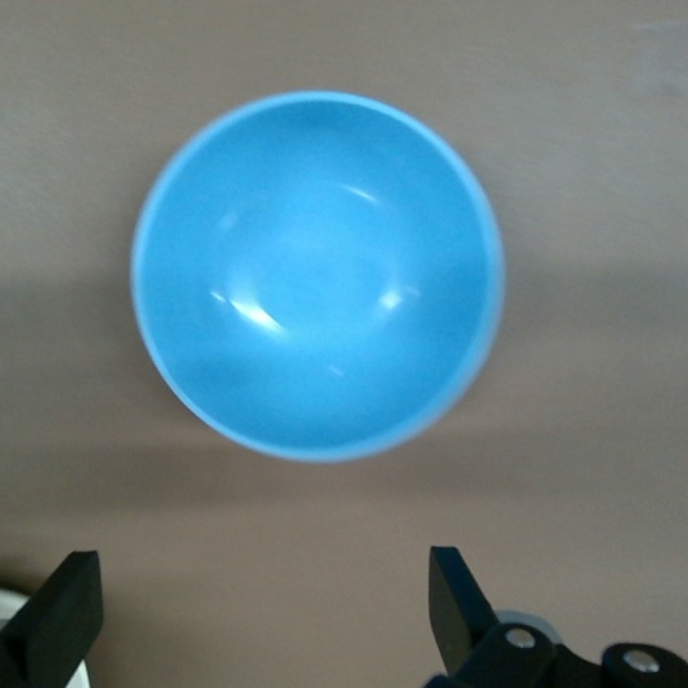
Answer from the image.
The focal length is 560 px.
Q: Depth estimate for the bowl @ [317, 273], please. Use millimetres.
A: 253 millimetres
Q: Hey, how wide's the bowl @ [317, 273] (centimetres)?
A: 14.1 centimetres
